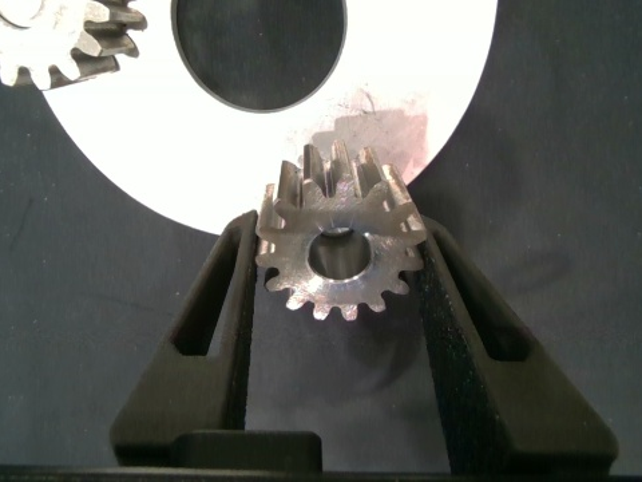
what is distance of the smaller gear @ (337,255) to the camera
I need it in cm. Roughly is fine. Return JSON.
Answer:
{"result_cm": 11}
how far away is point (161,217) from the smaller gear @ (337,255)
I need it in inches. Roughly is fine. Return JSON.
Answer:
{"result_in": 3}
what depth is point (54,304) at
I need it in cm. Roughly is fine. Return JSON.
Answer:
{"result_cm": 16}
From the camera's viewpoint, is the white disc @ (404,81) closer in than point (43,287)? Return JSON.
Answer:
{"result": true}
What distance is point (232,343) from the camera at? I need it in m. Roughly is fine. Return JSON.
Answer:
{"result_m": 0.08}
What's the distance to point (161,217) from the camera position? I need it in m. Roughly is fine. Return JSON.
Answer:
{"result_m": 0.15}
